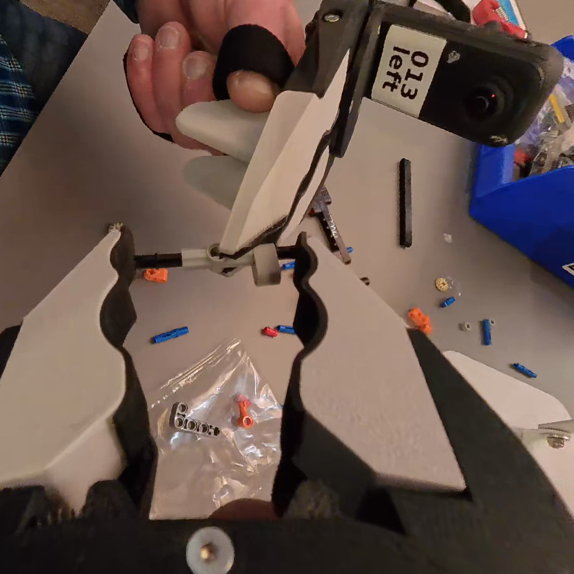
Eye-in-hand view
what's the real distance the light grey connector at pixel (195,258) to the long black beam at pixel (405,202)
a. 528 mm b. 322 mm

b

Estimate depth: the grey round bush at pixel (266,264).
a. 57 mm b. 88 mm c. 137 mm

c

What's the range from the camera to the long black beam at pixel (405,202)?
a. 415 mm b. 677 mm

a

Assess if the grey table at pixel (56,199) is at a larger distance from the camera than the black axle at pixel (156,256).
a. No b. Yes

b

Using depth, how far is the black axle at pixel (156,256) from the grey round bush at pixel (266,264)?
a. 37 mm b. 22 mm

a

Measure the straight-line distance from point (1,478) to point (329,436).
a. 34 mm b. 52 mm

b

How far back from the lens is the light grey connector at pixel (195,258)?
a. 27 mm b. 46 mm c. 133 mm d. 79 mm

c

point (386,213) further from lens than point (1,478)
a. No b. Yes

b

